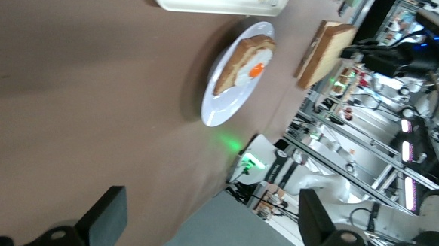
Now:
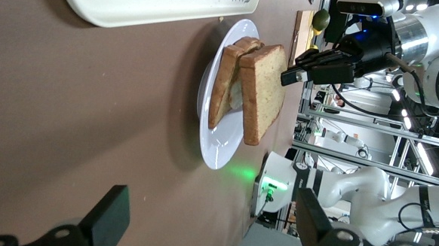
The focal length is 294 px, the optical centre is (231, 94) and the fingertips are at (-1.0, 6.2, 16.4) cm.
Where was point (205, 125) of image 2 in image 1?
[210, 91]
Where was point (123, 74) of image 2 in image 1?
[166, 40]
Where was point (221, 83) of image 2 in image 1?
[231, 64]
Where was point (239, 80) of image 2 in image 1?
[246, 66]
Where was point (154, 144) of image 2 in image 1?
[171, 92]
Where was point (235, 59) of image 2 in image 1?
[247, 50]
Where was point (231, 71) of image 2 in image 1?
[241, 58]
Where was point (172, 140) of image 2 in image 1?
[183, 94]
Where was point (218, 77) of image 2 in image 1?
[230, 59]
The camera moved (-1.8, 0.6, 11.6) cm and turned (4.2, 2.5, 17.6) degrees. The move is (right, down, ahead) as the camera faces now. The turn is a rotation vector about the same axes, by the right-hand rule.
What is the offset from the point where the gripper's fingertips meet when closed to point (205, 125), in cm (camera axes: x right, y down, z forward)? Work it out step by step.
Same point in image 1: (210, 91)
Lens distortion: small
Without the rotation = (210, 91) rotated by (-4.2, -2.5, -17.6) degrees = (201, 121)
Shift in x = 201 - 205 = -4 px, too small to triangulate
Estimated depth ≈ 34.7 cm
Right of the camera = (x - centre x) * depth / focal length = (205 - 231) * 34.7 / 294 = -3.1 cm
Down from the camera = (y - centre y) * depth / focal length = (125 - 94) * 34.7 / 294 = 3.7 cm
From the fingertips = (right, down, depth) - fingertips = (-3.1, 3.7, 34.7) - (-1.0, 6.2, 16.4) = (-2.1, -2.5, 18.3) cm
Between the fingers? no
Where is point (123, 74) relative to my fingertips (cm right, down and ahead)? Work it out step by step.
Same point in image 1: (166, 40)
Lens distortion: small
Without the rotation = (166, 40) rotated by (-4.2, -2.5, -17.6) degrees = (143, 85)
Shift in x = 143 - 123 = 20 px
Pixels from centre = 143 - 231 = -88 px
Depth = (focal length * move right - pixels from centre * move ahead) / shift = (294 * (-1.8) - (-88) * 11.6) / 20 = (-529.2 - (-1020.8)) / 20 = 491.6 / 20 = 24.6 cm
Right of the camera = (x - centre x) * depth / focal length = (123 - 231) * 24.6 / 294 = -9.0 cm
Down from the camera = (y - centre y) * depth / focal length = (74 - 94) * 24.6 / 294 = -1.7 cm
From the fingertips = (right, down, depth) - fingertips = (-9.0, -1.7, 24.6) - (-1.0, 6.2, 16.4) = (-8.0, -7.9, 8.2) cm
Between the fingers? no
